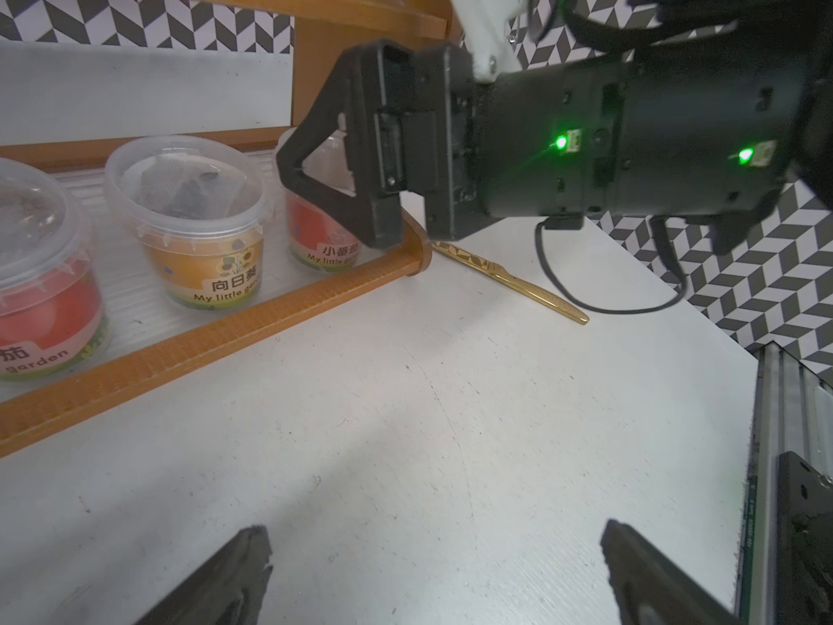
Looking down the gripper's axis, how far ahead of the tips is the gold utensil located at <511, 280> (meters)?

About 0.277 m, forward only.

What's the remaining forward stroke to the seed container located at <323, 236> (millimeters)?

186 mm from the fingertips.

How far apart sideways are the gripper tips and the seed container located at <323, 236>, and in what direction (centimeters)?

About 6.7 cm to the left.

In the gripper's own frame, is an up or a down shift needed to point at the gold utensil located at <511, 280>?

Move the gripper down.

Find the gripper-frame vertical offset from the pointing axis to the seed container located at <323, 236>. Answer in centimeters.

It's 3.5 cm up in the gripper's frame.

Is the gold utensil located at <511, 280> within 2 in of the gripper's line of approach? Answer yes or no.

no

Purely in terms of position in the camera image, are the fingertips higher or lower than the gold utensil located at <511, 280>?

The fingertips are lower in the camera image.

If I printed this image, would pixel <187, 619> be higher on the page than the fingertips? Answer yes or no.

No.

